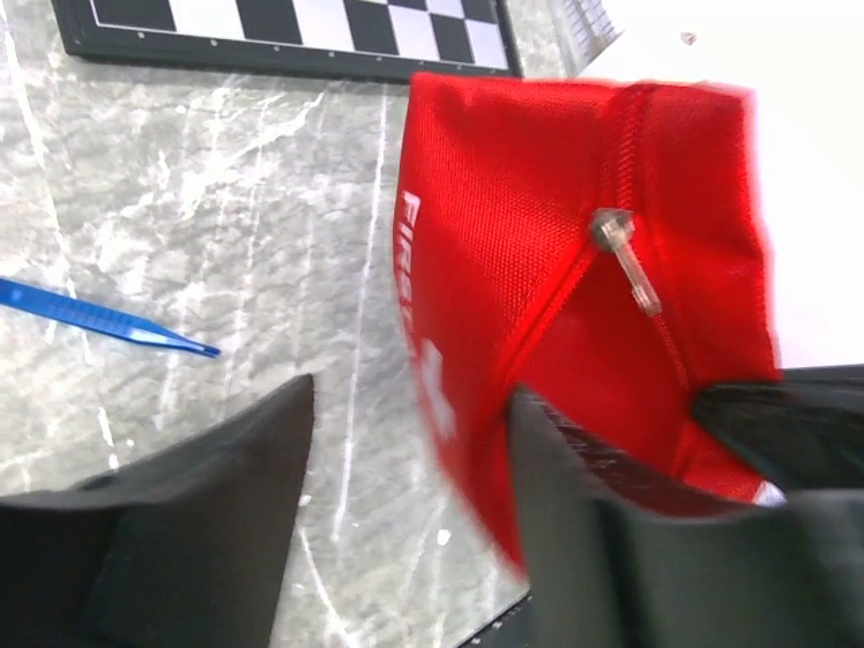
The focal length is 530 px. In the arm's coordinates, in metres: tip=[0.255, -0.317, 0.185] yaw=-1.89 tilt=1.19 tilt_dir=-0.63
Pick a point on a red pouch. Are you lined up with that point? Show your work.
Red pouch: pixel (510, 293)
Where the gripper would land if lowered vertically: (223, 409)
Offset right in the image ≈ 0.009 m
Offset up in the image ≈ 0.023 m
Image right, in the arm's axes = (cos(yaw), sin(yaw)) = (cos(-1.89), sin(-1.89)) = (-0.314, -0.949)
Image up, in the arm's axes = (-sin(yaw), cos(yaw)) = (0.949, -0.314)
Move = offset right × image right + offset up × image up = 0.009 × (-0.314, -0.949) + 0.023 × (0.949, -0.314) = (0.019, -0.016) m
Target = tip + move = (0.255, -0.317) + (0.019, -0.016) = (0.274, -0.333) m
Length of the move = √(0.019² + (-0.016)²) = 0.025 m
Lined up (within 0.02 m)? 0.025 ≥ 0.02, so no
